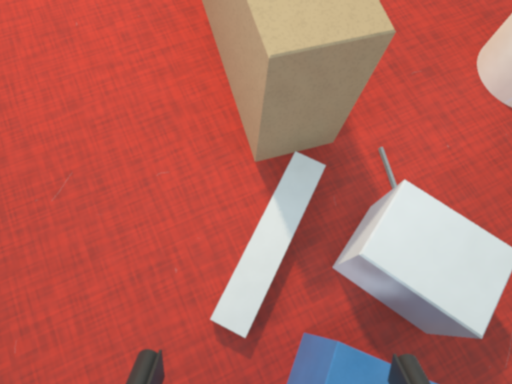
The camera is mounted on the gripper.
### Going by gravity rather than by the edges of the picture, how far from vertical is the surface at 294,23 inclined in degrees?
90 deg

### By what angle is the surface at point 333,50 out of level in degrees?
90 deg

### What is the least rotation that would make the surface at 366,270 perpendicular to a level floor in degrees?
0 deg

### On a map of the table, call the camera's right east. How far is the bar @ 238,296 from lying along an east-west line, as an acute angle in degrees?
64 deg

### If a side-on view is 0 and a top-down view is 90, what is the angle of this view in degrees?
69 deg

